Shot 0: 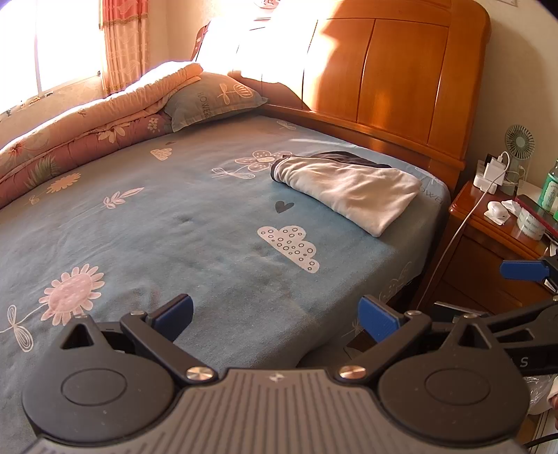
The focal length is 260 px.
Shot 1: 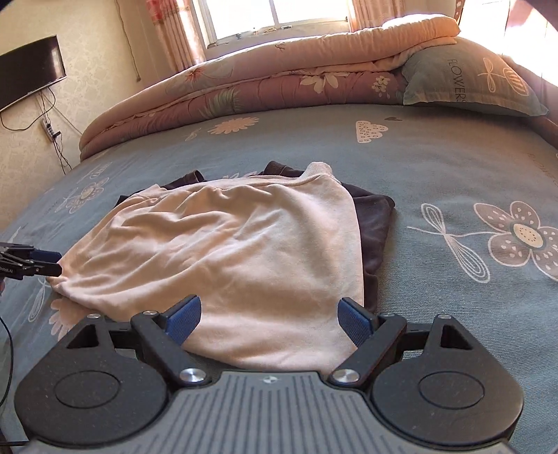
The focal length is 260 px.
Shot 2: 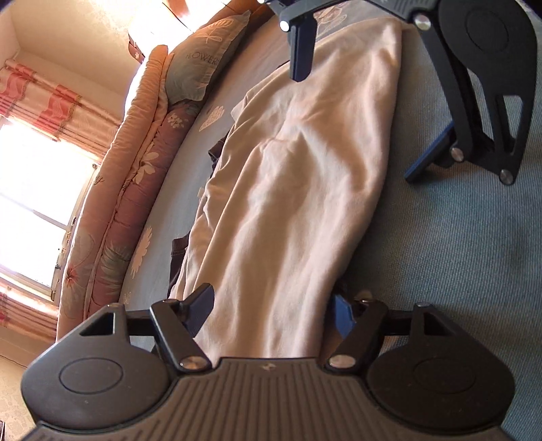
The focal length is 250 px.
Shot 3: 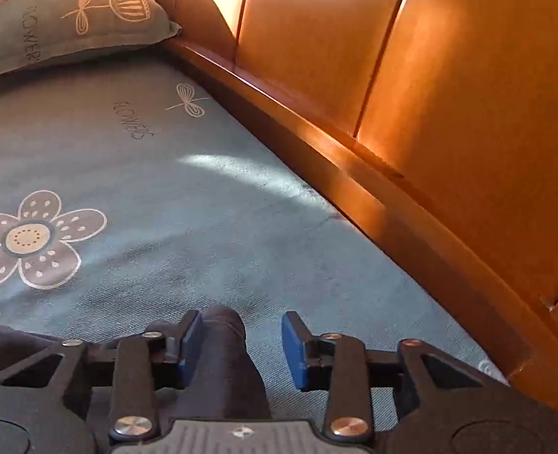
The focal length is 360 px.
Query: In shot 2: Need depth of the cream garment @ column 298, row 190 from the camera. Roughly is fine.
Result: 0.20 m
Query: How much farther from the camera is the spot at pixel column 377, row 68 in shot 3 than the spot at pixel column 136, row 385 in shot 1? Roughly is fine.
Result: 0.28 m
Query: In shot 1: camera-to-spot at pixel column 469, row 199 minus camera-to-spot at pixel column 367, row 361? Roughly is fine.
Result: 0.19 m
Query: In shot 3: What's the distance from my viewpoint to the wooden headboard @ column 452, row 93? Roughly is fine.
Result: 0.28 m
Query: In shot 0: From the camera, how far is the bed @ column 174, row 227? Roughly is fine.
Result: 0.48 m
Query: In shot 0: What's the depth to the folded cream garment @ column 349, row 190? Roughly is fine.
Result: 0.49 m
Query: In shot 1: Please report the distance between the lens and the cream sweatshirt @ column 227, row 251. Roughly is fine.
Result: 0.26 m
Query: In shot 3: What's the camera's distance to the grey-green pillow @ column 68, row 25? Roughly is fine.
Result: 0.52 m
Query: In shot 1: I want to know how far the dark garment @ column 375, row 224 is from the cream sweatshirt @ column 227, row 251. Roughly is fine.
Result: 0.15 m
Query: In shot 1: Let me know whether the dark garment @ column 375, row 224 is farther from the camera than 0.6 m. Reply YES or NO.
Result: NO
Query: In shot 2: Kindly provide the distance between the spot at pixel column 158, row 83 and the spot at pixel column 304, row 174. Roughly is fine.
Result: 0.83 m
